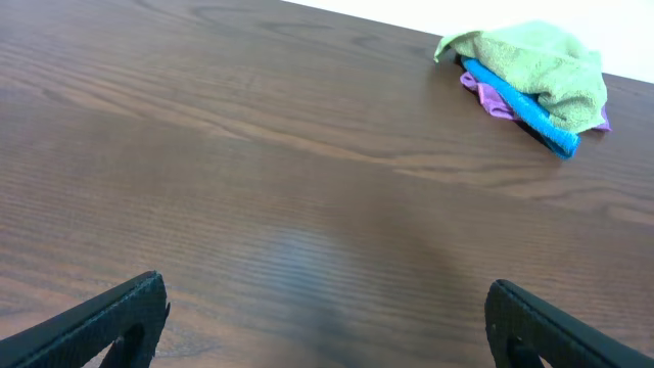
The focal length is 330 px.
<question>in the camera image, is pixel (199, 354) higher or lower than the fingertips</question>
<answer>Pixel (199, 354) is lower in the camera image.</answer>
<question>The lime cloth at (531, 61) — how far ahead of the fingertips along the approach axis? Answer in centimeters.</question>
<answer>Around 34.5 centimeters forward.</answer>
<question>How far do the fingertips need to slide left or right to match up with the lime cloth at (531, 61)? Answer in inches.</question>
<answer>Maybe 9.6 inches right.</answer>
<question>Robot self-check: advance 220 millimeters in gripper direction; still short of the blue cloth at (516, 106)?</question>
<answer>yes</answer>
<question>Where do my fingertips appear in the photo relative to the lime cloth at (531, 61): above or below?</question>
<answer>The fingertips appear below the lime cloth at (531, 61) in the photo.</answer>
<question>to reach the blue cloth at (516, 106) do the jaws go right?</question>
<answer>yes</answer>
